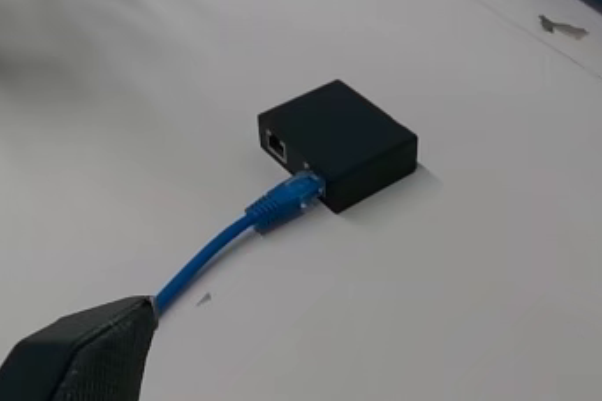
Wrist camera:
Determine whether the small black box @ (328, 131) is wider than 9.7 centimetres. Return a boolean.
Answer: False
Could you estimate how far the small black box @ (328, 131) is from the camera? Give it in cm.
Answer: 28.8 centimetres.
